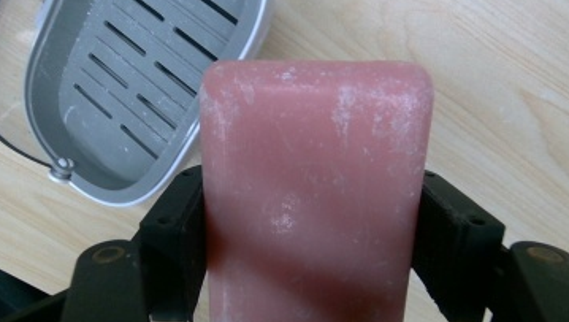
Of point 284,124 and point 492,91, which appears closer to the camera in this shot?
point 284,124

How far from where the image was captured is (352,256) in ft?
0.25

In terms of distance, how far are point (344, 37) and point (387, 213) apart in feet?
0.41

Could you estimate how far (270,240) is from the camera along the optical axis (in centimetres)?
7.6

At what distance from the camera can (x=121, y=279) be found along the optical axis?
0.196 ft

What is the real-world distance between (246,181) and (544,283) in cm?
5.7

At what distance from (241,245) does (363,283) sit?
0.03 m

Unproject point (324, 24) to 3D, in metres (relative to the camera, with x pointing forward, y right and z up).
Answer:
(0.173, 0.020, 0.068)

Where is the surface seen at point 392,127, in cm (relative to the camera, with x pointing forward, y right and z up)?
(7.0, 2.2, 0.7)

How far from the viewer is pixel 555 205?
191 mm

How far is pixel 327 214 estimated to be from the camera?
0.07 metres

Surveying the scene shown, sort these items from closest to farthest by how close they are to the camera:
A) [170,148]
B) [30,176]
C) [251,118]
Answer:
1. [251,118]
2. [170,148]
3. [30,176]

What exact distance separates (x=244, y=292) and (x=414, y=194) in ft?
0.14

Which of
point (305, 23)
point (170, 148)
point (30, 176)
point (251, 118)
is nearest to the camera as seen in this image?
point (251, 118)

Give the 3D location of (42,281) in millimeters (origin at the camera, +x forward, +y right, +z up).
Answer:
(223, -162, -81)

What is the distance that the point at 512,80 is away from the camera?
175mm

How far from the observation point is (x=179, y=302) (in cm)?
7.2

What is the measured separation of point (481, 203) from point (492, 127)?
43 millimetres

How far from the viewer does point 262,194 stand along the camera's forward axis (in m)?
0.07

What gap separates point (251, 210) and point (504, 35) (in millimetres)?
165

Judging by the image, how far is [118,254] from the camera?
0.218 ft

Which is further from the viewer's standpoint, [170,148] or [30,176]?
[30,176]
